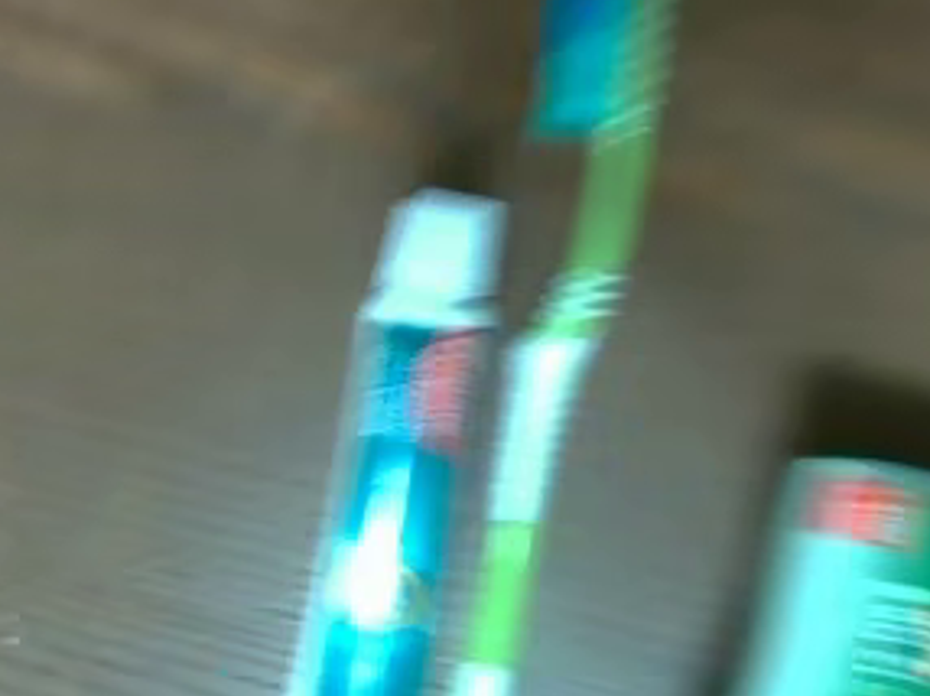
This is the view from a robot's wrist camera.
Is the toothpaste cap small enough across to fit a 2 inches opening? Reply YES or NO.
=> YES
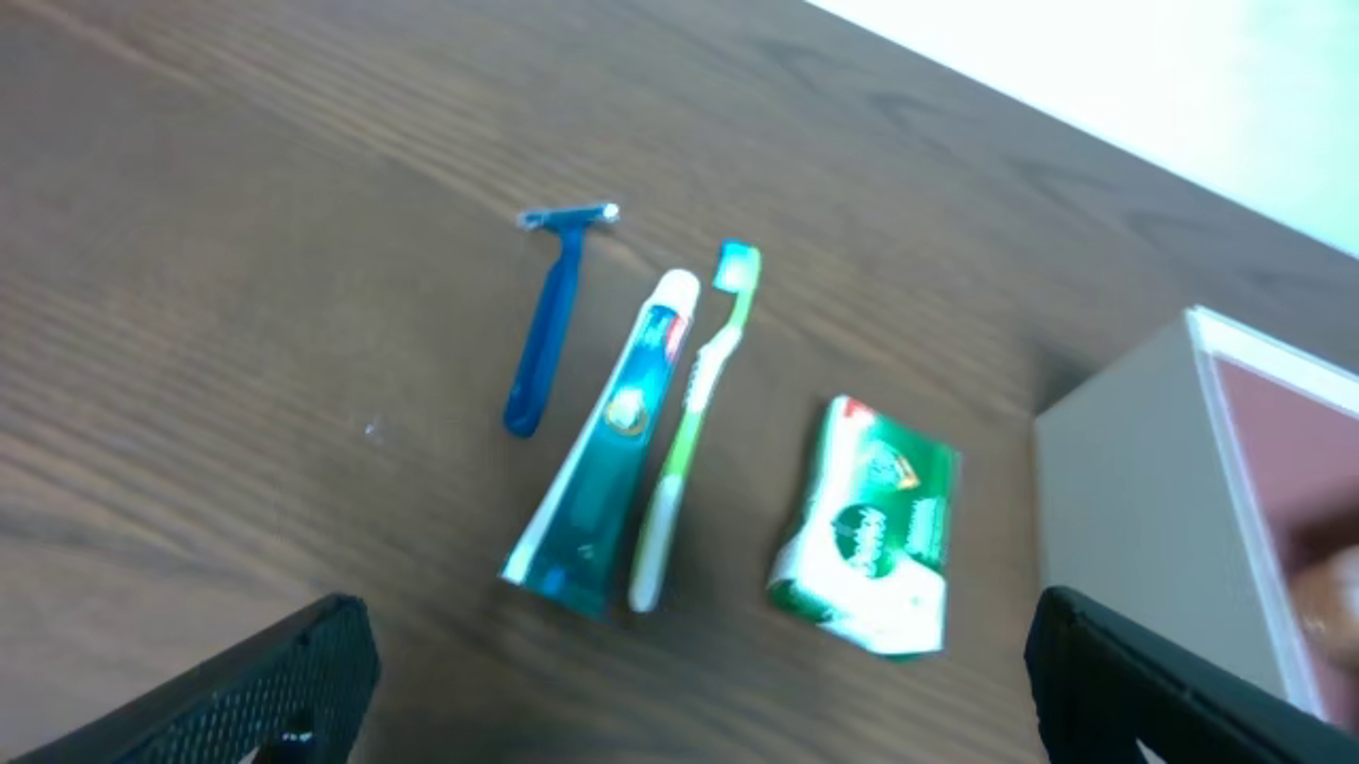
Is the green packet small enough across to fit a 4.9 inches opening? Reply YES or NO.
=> YES
